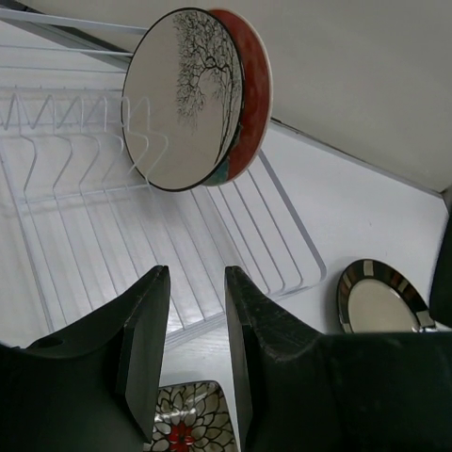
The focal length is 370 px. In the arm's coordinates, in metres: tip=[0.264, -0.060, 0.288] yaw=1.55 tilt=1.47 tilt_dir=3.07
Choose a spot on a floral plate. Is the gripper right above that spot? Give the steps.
Floral plate: at (193, 423)
Going straight down, the gripper lands at: (81, 383)
Gap right in the picture ≈ 0.119 m
Gap up in the picture ≈ -0.031 m
Picture right, in the arm's axes = (cos(yaw), sin(yaw)) = (cos(1.55), sin(1.55)) = (0.021, 1.000)
Picture up, in the arm's axes = (-sin(yaw), cos(yaw)) = (-1.000, 0.021)
Move = gap right × picture right + gap up × picture up = 0.119 × (0.021, 1.000) + (-0.031) × (-1.000, 0.021) = (0.033, 0.118) m
New position = tip + move = (0.264, -0.060) + (0.033, 0.118) = (0.297, 0.058) m
Distance to move = √(0.033² + 0.118²) = 0.123 m
Lined up (within 0.02 m)? 0.123 ≥ 0.02, so no
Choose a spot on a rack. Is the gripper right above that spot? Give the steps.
Rack: at (97, 225)
Going straight down, the gripper lands at: (81, 383)
Gap right in the picture ≈ -0.013 m (measured parallel to the ground, though from here the point appears right of the landing spot)
Gap up in the picture ≈ 0.181 m
Picture right, in the arm's axes = (cos(yaw), sin(yaw)) = (cos(1.55), sin(1.55)) = (0.021, 1.000)
Picture up, in the arm's axes = (-sin(yaw), cos(yaw)) = (-1.000, 0.021)
Move = gap right × picture right + gap up × picture up = -0.013 × (0.021, 1.000) + 0.181 × (-1.000, 0.021) = (-0.181, -0.009) m
New position = tip + move = (0.264, -0.060) + (-0.181, -0.009) = (0.083, -0.069) m
Distance to move = √((-0.181)² + (-0.009)²) = 0.181 m
Lined up (within 0.02 m)? 0.181 ≥ 0.02, so no
